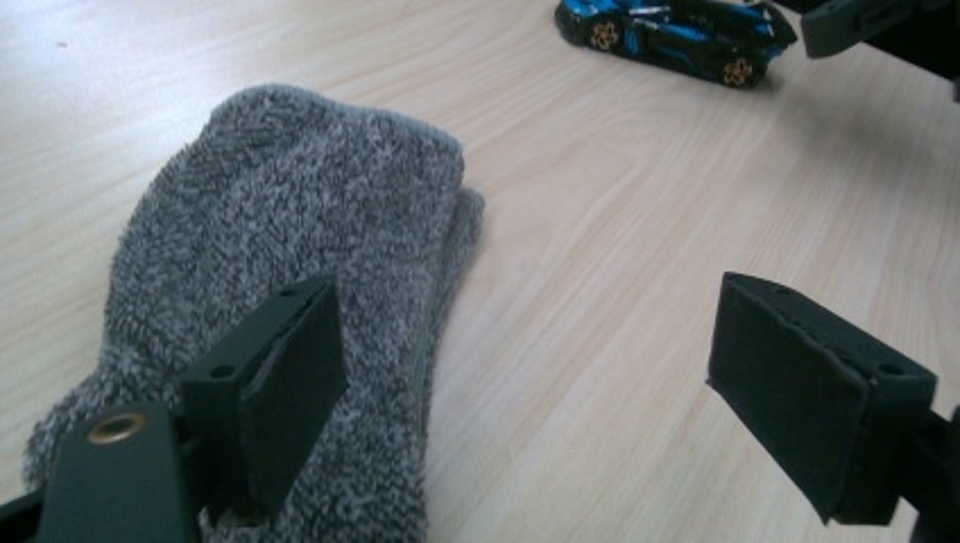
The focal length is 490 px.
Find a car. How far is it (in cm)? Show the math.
Position in the image: (714, 39)
Endpoints: (573, 44), (791, 44)
Apparent size = 791 - 573 = 218 px
Real size ~ 13.3 cm
Distance = focal length * real size / apparent size = 490 * 13.3 / 218 = 29.9 cm
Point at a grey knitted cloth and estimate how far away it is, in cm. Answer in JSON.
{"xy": [309, 191], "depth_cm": 14.5}
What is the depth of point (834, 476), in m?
0.067
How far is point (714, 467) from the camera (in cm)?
16.1
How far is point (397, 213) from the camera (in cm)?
16.3
